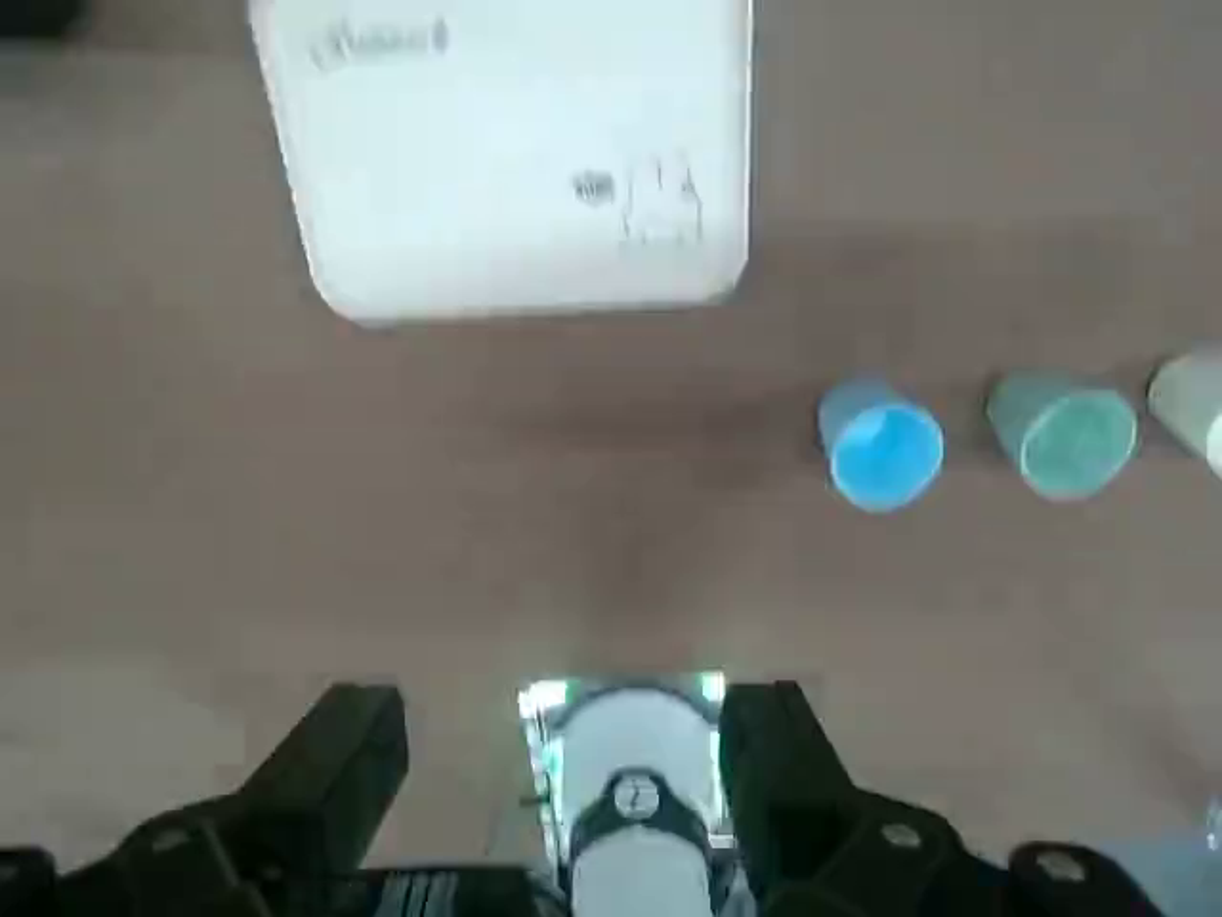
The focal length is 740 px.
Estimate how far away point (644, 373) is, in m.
0.563
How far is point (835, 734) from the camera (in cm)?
73.0
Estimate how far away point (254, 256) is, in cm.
52.3
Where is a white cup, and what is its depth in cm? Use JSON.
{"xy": [1192, 407], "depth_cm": 52.1}
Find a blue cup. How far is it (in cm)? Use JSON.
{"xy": [879, 442], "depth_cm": 52.5}
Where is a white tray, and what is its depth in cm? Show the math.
Pixel: (478, 184)
Edges: (283, 162), (751, 162)
Size in pixels = 751 − 283 = 468 px
Real size ≈ 31.5 cm
Depth = focal length × real size ÷ size in pixels = 740 × 31.5 ÷ 468 = 49.8 cm
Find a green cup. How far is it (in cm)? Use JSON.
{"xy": [1060, 434], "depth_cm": 53.0}
